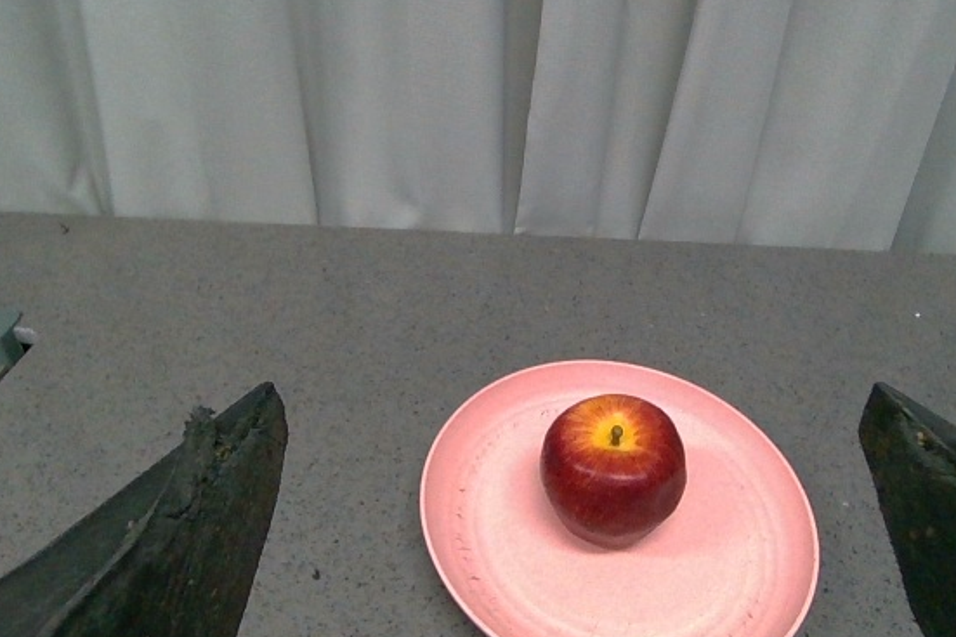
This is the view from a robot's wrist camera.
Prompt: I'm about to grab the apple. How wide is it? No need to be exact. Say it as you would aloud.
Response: eight centimetres

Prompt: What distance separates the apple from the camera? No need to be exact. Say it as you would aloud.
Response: thirty-six centimetres

